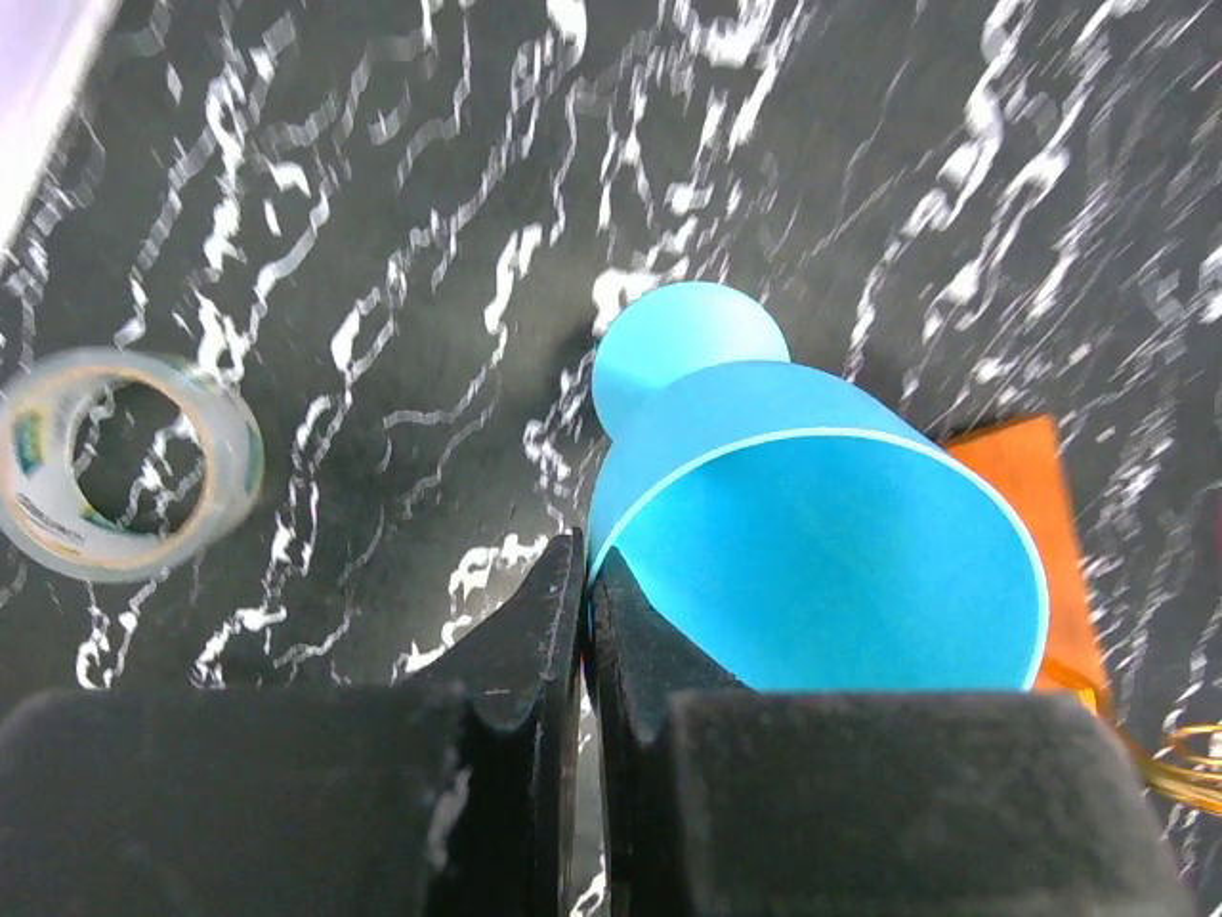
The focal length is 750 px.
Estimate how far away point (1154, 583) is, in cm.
42.7
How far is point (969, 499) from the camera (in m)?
0.138
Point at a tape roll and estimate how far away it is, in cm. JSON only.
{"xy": [48, 516], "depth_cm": 30.8}
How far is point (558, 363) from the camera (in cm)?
36.6
